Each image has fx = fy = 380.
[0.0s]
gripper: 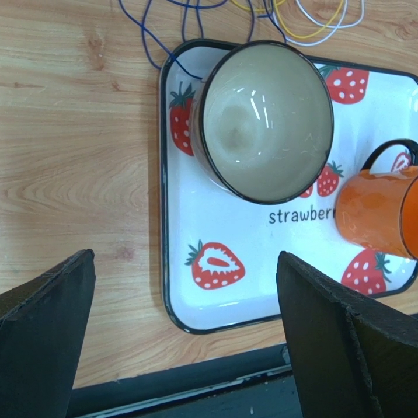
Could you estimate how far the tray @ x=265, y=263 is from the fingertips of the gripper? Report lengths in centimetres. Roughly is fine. 26
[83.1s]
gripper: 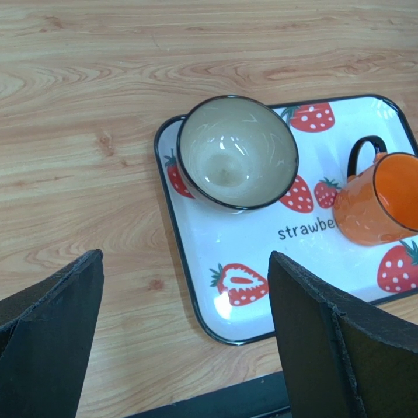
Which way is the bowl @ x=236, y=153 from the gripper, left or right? right
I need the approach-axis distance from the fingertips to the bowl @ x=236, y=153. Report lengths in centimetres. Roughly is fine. 26
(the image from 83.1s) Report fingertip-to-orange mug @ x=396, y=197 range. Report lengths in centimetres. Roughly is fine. 39
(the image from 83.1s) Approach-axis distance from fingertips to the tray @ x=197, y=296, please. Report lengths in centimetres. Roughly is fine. 10
